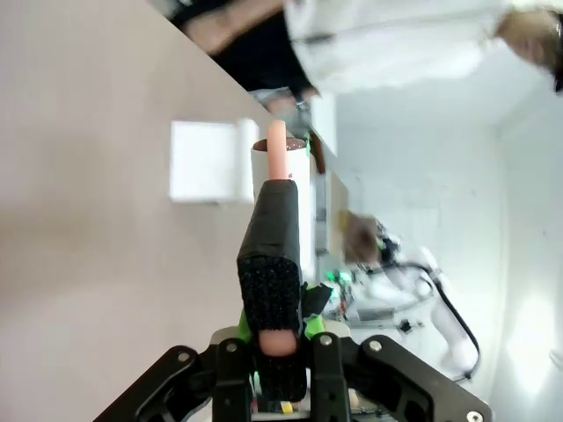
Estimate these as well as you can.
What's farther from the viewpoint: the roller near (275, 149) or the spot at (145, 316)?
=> The spot at (145, 316) is more distant.
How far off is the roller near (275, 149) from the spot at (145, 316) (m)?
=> Around 0.279 metres, point to point.
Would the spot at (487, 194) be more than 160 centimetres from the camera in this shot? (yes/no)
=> yes
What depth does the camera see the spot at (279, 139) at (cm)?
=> The depth is 15.8 centimetres.
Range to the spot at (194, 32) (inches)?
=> Around 22.0 inches.
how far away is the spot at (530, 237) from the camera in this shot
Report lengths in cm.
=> Close to 265.0 centimetres.
